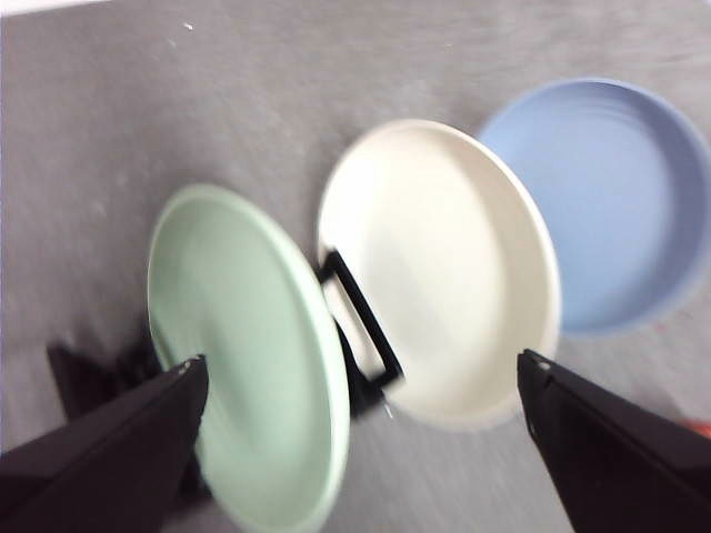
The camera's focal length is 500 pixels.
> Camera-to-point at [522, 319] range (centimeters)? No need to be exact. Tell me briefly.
30 cm.
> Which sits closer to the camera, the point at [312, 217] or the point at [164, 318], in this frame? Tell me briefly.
The point at [164, 318], it seems.
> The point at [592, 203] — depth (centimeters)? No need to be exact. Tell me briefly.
That's 40 cm.
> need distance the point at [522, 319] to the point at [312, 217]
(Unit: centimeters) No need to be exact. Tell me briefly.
Roughly 24 cm.
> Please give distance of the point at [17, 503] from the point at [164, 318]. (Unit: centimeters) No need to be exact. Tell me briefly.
roughly 27 cm
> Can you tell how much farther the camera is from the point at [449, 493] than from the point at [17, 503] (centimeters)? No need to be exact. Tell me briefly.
About 32 cm further away.
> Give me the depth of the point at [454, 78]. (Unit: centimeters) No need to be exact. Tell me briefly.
Looks like 58 cm.
